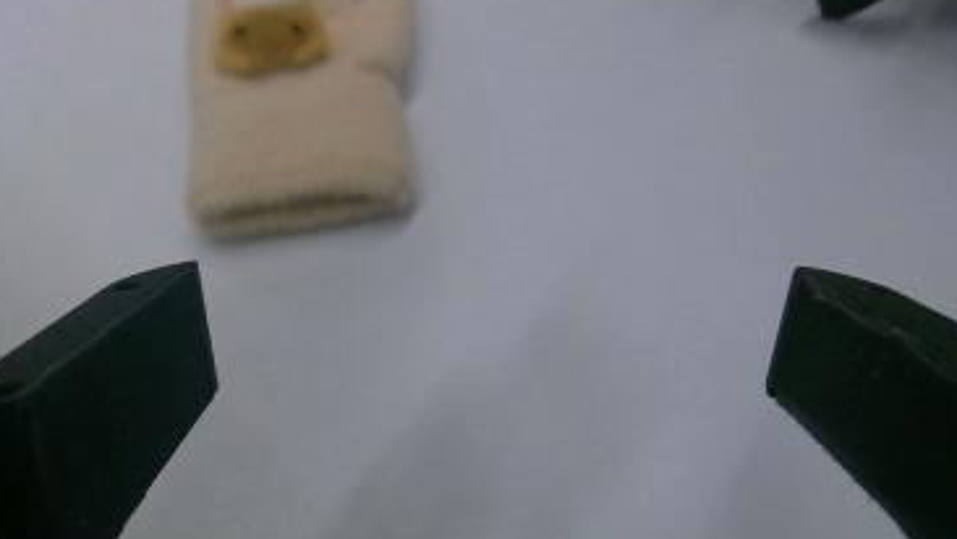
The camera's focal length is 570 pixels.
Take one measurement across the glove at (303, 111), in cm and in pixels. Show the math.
Actual size ~ 7.1 cm
Opposite edges: (194, 111), (401, 111)
Size in the image = 401 - 194 = 207 px
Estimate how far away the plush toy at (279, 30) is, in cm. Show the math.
Actual size ~ 3.7 cm
Opposite edges: (220, 30), (322, 30)
Size in the image = 322 - 220 = 102 px
Depth = focal length * actual size / size in the image = 570 * 3.7 / 102 = 20.7 cm
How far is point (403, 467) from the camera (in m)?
0.151
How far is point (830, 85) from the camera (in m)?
0.224
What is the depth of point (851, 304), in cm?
6.9
